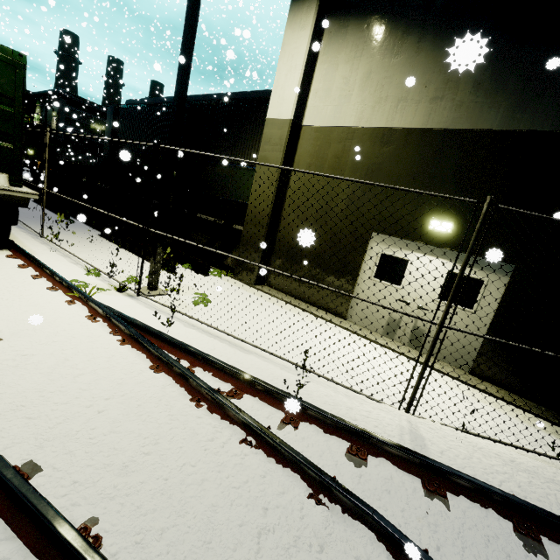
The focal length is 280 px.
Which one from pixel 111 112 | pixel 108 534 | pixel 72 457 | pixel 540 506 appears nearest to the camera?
pixel 108 534

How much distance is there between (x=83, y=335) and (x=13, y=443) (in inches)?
72.8

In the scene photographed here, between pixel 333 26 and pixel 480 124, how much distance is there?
488 cm

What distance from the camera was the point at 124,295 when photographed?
18.6 ft

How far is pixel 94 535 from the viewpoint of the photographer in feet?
5.63

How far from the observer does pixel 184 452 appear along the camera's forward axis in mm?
2451

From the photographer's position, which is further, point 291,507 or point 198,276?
point 198,276

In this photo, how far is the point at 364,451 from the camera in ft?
9.49

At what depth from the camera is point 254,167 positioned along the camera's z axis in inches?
461

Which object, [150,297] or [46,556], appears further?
[150,297]

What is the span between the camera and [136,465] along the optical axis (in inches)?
88.6

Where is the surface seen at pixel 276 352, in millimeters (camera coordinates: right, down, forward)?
(-72, 1316, 5105)

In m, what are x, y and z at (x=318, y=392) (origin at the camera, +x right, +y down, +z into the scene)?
(0.53, 1.55, 3.87)

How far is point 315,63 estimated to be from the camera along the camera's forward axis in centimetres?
795

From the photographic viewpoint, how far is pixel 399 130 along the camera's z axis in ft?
22.1

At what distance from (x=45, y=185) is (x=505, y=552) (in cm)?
1152

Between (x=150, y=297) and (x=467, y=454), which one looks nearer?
(x=467, y=454)

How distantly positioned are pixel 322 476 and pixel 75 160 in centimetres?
7239

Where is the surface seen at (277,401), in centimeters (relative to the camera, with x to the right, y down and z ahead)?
(-3, 143, 331)

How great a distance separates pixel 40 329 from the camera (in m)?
3.74

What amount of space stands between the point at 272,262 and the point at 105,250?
214 inches

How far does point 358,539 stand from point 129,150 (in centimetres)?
2096

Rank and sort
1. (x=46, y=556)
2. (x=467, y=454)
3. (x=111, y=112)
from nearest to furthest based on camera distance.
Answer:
1. (x=46, y=556)
2. (x=467, y=454)
3. (x=111, y=112)
